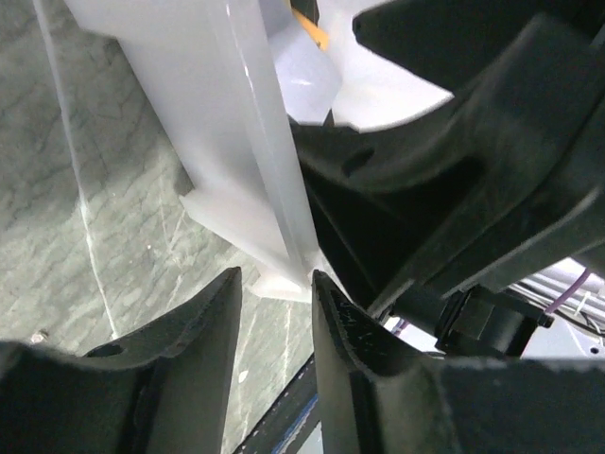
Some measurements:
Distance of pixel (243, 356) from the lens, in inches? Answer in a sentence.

Relative to the camera, pixel (243, 356) sits at a depth of 11.1 in.

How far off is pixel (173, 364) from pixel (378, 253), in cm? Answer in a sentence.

Pixel (173, 364) lies at a distance from pixel (378, 253) of about 7.1 cm.

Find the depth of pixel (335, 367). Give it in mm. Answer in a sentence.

In camera coordinates, pixel (335, 367) has a depth of 65 mm.

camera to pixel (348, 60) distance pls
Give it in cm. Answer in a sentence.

The depth of pixel (348, 60) is 22.2 cm.

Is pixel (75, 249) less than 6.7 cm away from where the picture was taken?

No.

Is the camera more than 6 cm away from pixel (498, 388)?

No.

